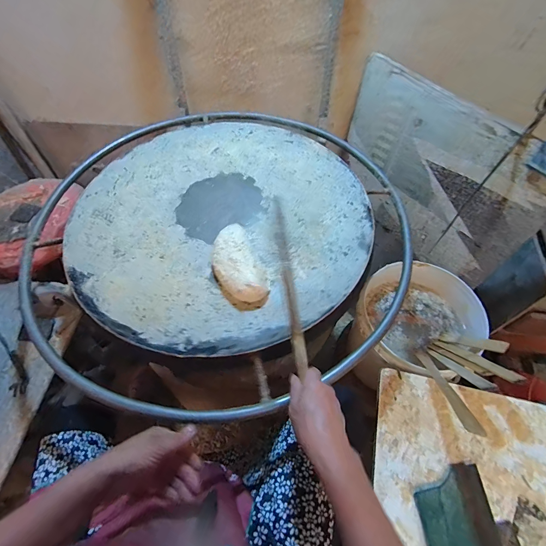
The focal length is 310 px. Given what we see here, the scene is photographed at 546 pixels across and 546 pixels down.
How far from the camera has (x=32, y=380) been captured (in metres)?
0.687

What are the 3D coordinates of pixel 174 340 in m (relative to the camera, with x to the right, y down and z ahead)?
(-0.164, 0.113, 0.516)

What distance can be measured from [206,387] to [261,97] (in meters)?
0.878

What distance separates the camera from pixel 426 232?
3.114ft

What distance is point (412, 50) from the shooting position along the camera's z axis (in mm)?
865

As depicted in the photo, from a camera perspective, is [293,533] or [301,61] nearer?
[293,533]

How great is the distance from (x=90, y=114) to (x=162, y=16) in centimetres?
47.1

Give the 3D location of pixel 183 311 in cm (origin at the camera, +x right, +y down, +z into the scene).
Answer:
(-15.6, 6.8, 54.4)

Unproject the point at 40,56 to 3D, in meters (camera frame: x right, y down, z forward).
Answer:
(-0.740, -0.688, 0.989)

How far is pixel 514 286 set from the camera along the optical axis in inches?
40.64

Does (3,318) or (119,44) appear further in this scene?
(119,44)

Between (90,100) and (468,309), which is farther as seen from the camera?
(90,100)

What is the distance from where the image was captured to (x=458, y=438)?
593 mm

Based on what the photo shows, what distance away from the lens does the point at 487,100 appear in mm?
928

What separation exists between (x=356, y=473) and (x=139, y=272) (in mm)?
477

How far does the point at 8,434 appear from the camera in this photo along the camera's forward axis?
0.639 metres

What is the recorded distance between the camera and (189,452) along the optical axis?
447 mm

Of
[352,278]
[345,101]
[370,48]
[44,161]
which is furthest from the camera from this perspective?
[44,161]

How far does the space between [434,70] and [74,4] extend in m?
1.030

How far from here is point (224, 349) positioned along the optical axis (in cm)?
50.7

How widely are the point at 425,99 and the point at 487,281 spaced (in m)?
0.715

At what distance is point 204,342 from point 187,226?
0.847ft

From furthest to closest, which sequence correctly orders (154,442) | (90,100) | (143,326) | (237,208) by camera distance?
(90,100), (237,208), (143,326), (154,442)
